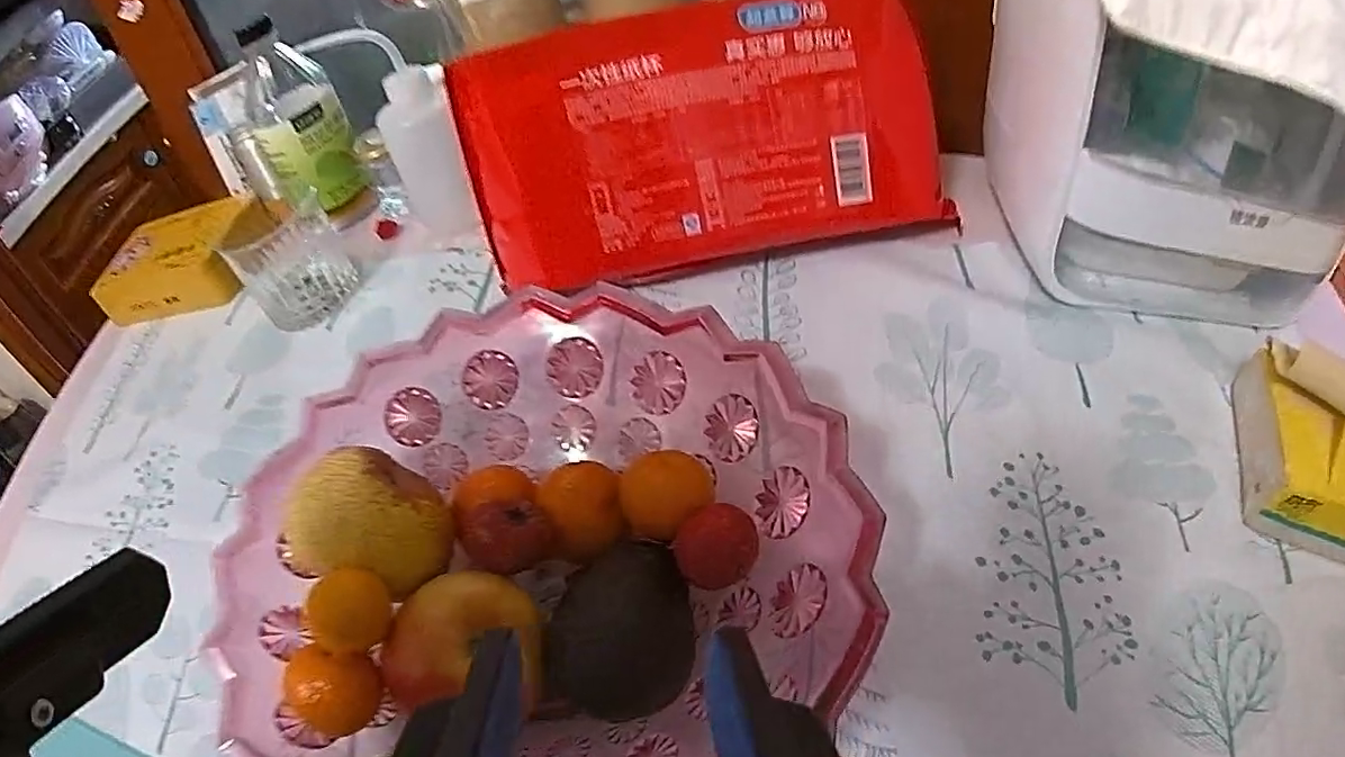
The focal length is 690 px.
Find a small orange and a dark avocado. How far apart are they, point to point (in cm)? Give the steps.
Small orange: at (350, 604), depth ≈ 24.2 cm
Dark avocado: at (619, 634), depth ≈ 24.2 cm
Difference across the image ≈ 10.1 cm
Depth difference = 24.2 - 24.2 = 0.0 cm
Distance = sqrt(difference across the image^2 + depth difference^2) = sqrt(10.1^2 + 0.0^2) = 10.1 cm
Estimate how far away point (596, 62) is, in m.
0.32
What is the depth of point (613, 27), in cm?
30.9
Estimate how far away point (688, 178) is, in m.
0.36
